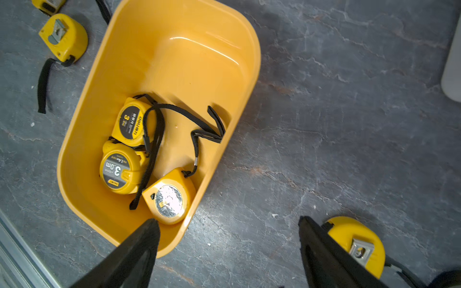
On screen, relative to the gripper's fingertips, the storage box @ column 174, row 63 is higher.
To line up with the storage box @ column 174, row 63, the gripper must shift left.
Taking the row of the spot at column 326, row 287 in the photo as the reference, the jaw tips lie above it.
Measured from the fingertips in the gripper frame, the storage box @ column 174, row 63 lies 7.6 cm left, 7.7 cm up and 18.4 cm forward.
